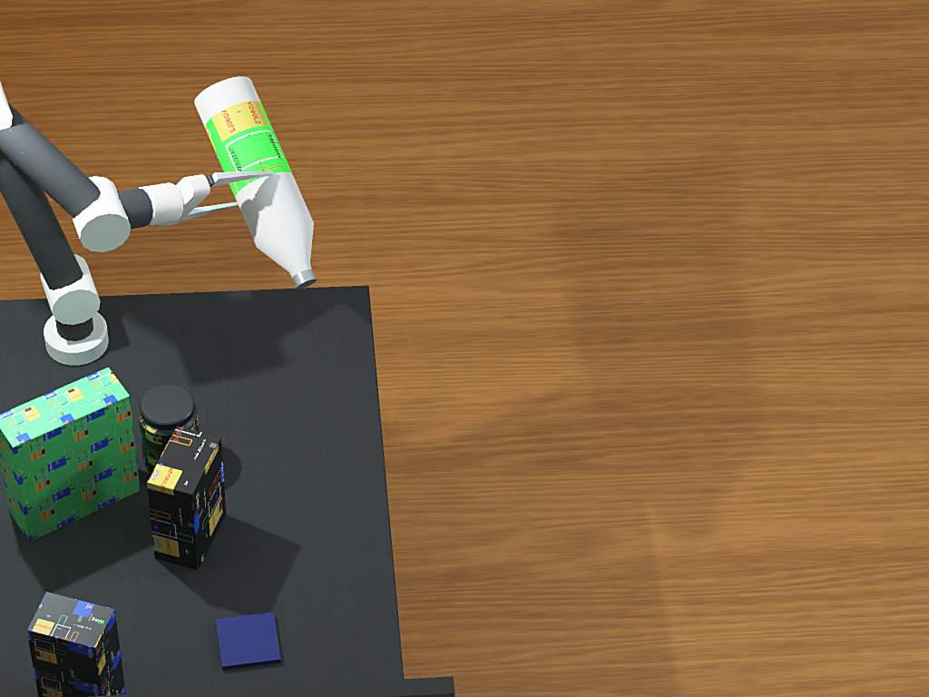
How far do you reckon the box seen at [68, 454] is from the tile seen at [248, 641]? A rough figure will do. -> 1ft
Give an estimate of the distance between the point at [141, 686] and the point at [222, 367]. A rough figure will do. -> 2ft
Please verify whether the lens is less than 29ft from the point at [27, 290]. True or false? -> true
